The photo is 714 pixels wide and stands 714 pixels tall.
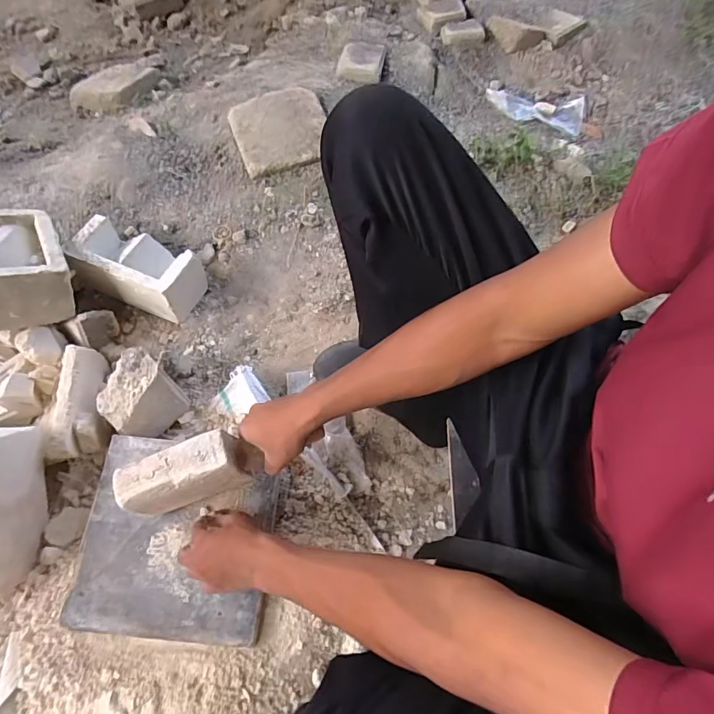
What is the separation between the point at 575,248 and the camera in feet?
1.065

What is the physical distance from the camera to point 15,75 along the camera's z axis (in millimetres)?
1381

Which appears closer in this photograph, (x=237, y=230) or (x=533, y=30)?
(x=237, y=230)

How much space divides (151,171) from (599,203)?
958mm

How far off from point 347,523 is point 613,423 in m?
0.428

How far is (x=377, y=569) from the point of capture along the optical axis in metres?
0.375

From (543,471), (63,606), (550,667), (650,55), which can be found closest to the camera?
(550,667)

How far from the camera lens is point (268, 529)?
599mm

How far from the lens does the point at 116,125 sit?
1.036m

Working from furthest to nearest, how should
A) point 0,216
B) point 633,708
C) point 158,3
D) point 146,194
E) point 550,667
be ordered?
point 158,3
point 146,194
point 0,216
point 550,667
point 633,708

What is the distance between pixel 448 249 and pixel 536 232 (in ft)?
1.941

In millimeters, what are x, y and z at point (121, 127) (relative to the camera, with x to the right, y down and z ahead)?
(-544, -531, 1026)

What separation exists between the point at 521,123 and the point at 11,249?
1.076 metres

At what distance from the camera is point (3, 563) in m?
0.564

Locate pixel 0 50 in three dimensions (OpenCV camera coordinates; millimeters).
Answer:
(-1157, -996, 1443)

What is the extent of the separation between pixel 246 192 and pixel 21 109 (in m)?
0.948

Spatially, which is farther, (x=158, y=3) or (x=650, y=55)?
(x=158, y=3)

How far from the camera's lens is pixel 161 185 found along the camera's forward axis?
931 mm

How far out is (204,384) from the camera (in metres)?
0.758

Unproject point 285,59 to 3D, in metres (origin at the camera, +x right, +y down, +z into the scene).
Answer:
(-0.190, -0.789, 1.177)

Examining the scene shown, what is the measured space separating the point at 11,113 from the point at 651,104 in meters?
1.729

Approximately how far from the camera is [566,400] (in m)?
0.381

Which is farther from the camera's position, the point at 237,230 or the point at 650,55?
the point at 650,55
